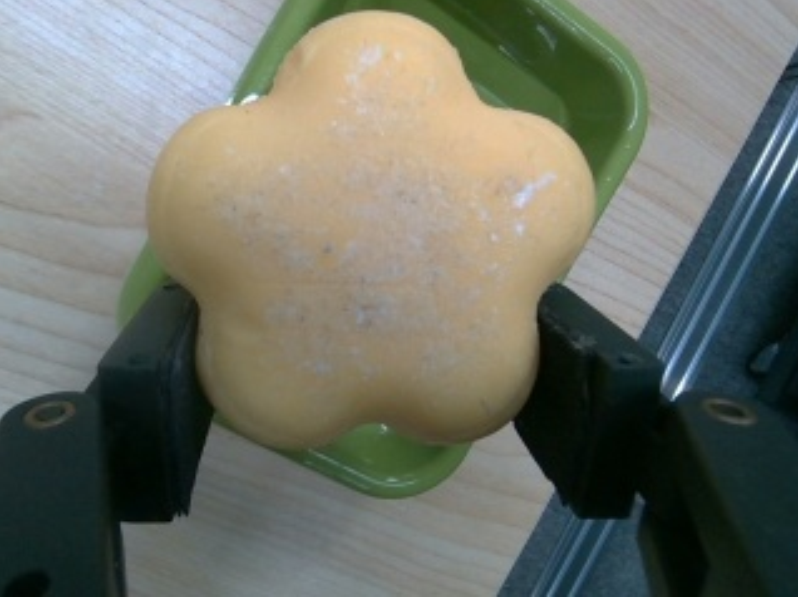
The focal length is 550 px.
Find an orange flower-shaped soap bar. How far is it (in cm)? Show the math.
Position in the image: (372, 204)
Opposite edges: (195, 118), (531, 384)
Apparent size = √((531 - 195)² + (384 - 118)²) = 429 px
Physical size ≈ 5.9 cm
Depth = focal length × physical size / apparent size = 550 × 5.9 / 429 = 7.6 cm
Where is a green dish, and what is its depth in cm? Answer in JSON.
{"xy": [545, 63], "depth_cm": 14.8}
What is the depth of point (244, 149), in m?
0.07
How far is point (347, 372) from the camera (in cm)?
7.4
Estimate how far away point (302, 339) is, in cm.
7.3
